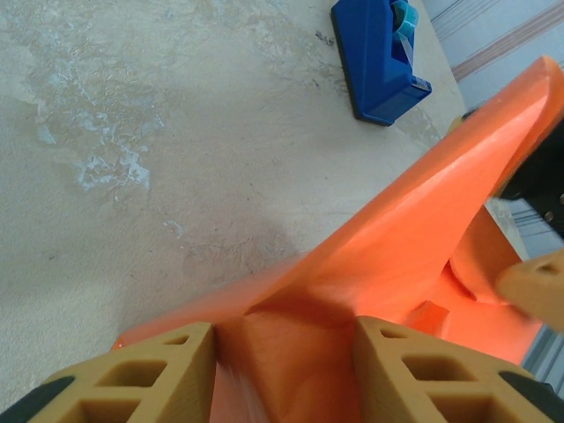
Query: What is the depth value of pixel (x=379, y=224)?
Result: The z-distance from the camera to pixel (x=379, y=224) is 7.6 centimeters.
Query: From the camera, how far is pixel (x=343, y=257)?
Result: From where the picture was taken, pixel (x=343, y=257) is about 7.7 centimeters away.
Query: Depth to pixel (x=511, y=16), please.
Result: Pixel (x=511, y=16) appears at a camera distance of 57.6 centimeters.
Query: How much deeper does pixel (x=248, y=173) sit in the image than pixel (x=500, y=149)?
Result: The range offset of pixel (x=248, y=173) beyond pixel (x=500, y=149) is 19.5 centimeters.
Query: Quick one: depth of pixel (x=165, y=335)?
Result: Pixel (x=165, y=335) sits 8.2 centimeters from the camera.
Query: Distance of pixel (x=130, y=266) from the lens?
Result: From the viewpoint of this photo, pixel (x=130, y=266) is 20.5 centimeters away.
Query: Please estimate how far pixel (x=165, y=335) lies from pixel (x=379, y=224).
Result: From pixel (x=165, y=335) to pixel (x=379, y=224) it is 5.7 centimeters.
